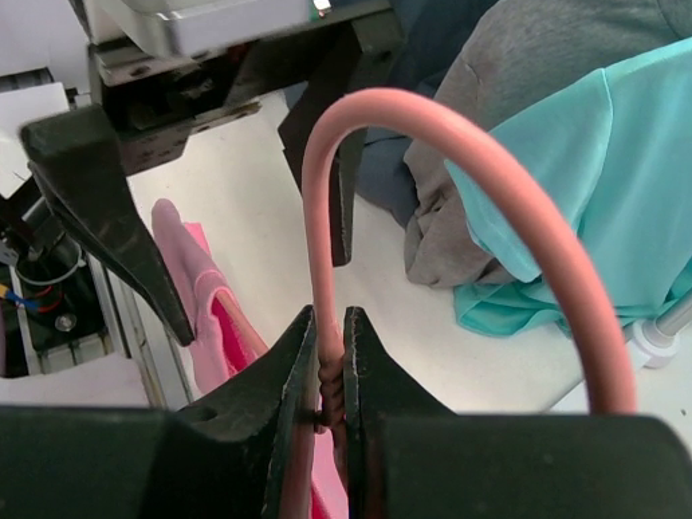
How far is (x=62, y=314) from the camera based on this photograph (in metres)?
0.548

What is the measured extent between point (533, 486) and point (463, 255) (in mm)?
545

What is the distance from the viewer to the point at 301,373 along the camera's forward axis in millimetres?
99

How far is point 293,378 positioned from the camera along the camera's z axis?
0.307 ft

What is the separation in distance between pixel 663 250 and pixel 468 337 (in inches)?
8.59

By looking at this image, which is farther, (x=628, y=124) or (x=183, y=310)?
(x=628, y=124)

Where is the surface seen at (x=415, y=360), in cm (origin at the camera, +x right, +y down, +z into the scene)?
(7.6, 10.9, 57.1)

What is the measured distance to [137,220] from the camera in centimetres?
18.7

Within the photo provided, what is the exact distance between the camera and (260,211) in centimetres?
65.6

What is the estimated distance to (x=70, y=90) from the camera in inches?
30.00

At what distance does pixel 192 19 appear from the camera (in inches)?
4.36

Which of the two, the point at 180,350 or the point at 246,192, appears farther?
the point at 246,192

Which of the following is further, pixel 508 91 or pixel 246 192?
pixel 246 192

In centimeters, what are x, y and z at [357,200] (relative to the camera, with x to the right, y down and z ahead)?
(1.5, -7.6, 67.9)

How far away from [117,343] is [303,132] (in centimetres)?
40.4

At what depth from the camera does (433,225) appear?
55.9cm

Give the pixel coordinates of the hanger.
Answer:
(502, 176)

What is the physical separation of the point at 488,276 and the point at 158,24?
1.713 feet
